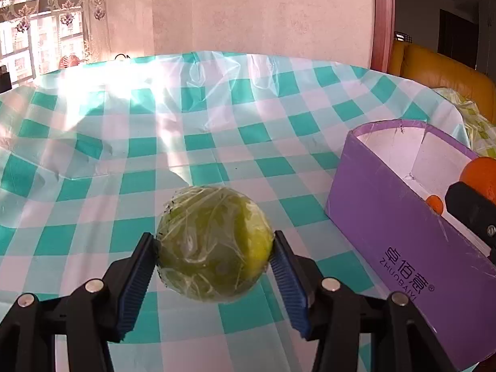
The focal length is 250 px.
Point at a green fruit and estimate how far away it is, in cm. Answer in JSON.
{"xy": [213, 235], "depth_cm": 9.6}
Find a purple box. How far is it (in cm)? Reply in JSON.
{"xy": [394, 217], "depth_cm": 18.5}
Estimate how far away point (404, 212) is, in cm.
17.2
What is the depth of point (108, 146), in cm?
46.0
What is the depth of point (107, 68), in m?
0.46
